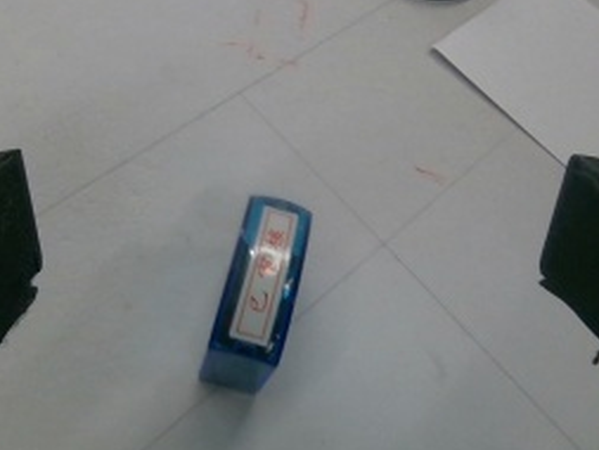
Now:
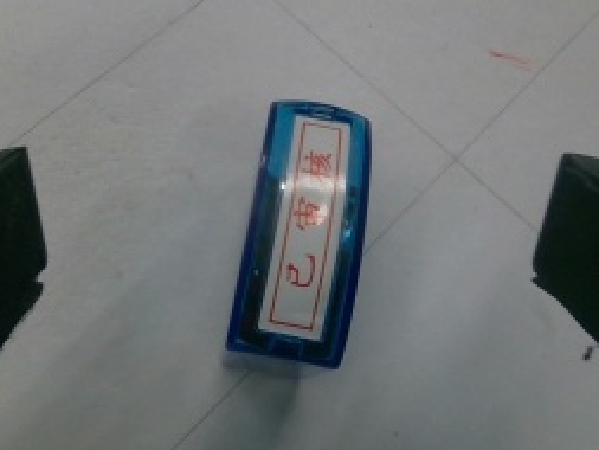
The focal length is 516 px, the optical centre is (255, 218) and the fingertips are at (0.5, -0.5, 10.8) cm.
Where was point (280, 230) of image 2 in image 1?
[248, 275]
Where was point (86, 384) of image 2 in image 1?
[95, 386]
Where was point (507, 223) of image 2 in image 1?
[418, 293]
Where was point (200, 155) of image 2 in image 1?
[196, 224]
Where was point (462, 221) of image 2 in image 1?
[385, 289]
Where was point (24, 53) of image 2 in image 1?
[74, 137]
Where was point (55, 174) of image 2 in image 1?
[87, 228]
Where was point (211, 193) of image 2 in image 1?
[202, 252]
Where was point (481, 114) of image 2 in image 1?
[405, 213]
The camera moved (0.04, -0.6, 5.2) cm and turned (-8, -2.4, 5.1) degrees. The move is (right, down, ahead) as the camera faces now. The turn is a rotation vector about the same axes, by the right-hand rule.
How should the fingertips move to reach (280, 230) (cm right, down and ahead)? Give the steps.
Same point in image 1: (248, 275)
Lens distortion: small
Corrected for the turn = (248, 275) rotated by (8, 2.4, -5.1) degrees = (271, 202)
Parallax in y = 202 - 230 = -28 px
Pixels from centre = 202 - 218 = -16 px
Depth = (focal length * move down - pixels from centre * move ahead) / parallax = (516 * (-0.6) - (-16) * 5.2) / (-28) = (-309.6 - (-83.2)) / (-28) = -226.4 / (-28) = 8.1 cm
Right of the camera = (x - centre x) * depth / focal length = (280 - 255) * 8.1 / 516 = 0.4 cm
Down from the camera = (y - centre y) * depth / focal length = (230 - 218) * 8.1 / 516 = 0.2 cm
Offset = (right, down, depth) - fingertips = (0.4, 0.2, 8.1) - (0.5, -0.5, 10.8) = (-0.1, 0.7, -2.7) cm
Between the fingers? maybe
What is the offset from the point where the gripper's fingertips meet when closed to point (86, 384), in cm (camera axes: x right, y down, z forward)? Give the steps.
Same point in image 1: (95, 386)
Lens distortion: small
Corrected for the turn = (95, 386) rotated by (8, 2.4, -5.1) degrees = (135, 320)
Parallax in y = 320 - 384 = -64 px
Pixels from centre = 320 - 218 = 102 px
Depth = (focal length * move down - pixels from centre * move ahead) / parallax = (516 * (-0.6) - 102 * 5.2) / (-64) = (-309.6 - 530.4) / (-64) = -840 / (-64) = 13.1 cm
Right of the camera = (x - centre x) * depth / focal length = (86 - 255) * 13.1 / 516 = -4.3 cm
Down from the camera = (y - centre y) * depth / focal length = (384 - 218) * 13.1 / 516 = 4.2 cm
Offset = (right, down, depth) - fingertips = (-4.3, 4.2, 13.1) - (0.5, -0.5, 10.8) = (-4.8, 4.7, 2.3) cm
Between the fingers? no
